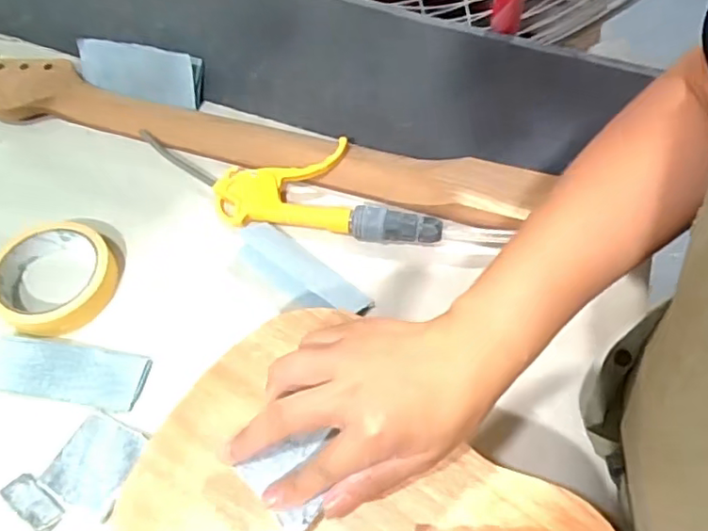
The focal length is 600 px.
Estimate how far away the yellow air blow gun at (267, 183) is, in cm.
52.1
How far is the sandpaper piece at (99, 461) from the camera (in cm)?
39.9
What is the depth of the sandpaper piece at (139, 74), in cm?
58.2
